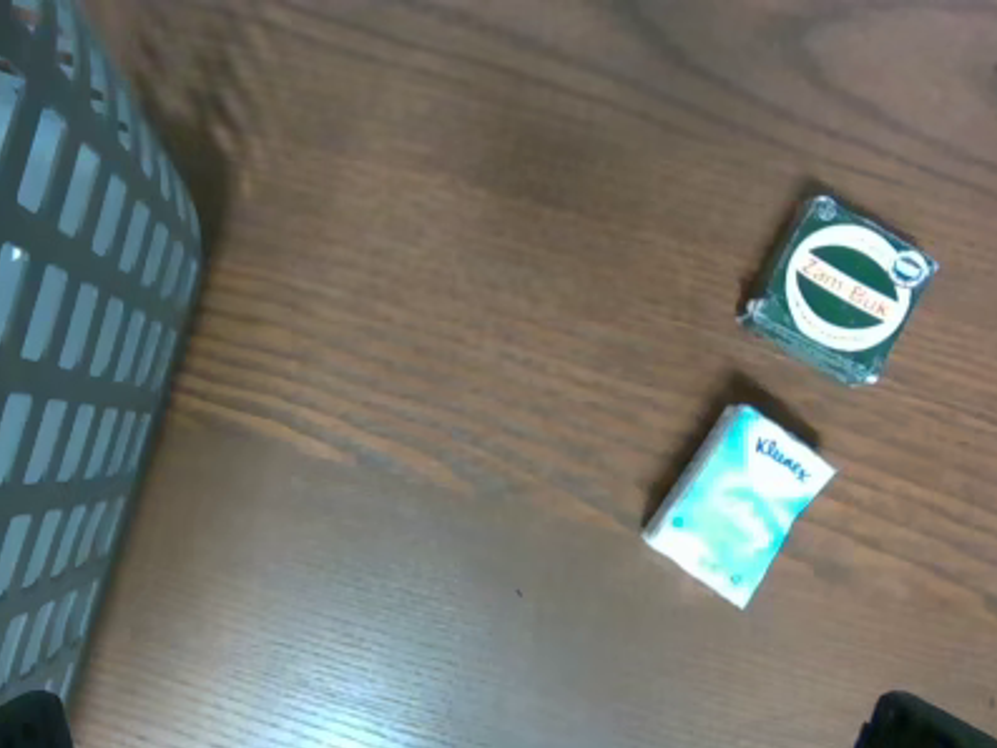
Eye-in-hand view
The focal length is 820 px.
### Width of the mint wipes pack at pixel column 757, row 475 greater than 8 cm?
no

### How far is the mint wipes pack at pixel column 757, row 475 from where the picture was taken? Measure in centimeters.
34.8 cm

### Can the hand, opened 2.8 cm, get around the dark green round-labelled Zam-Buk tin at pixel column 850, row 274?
no

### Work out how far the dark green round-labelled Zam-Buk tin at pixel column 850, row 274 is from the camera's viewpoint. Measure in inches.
14.1 in

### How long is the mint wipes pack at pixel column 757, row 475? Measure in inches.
2.8 in

